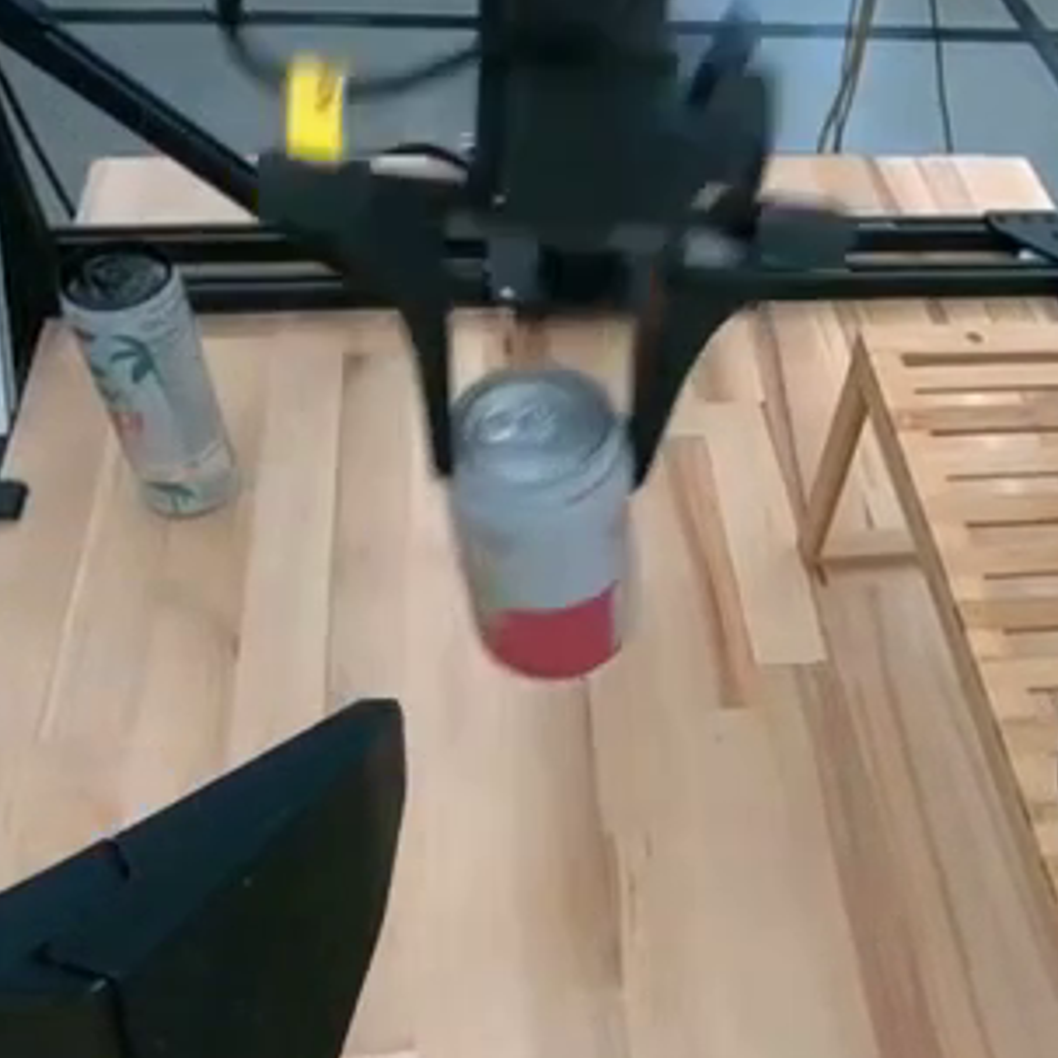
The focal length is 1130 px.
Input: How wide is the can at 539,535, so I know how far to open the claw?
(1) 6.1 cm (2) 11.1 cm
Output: (1) 6.1 cm
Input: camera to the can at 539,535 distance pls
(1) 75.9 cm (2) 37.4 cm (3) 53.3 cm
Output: (2) 37.4 cm
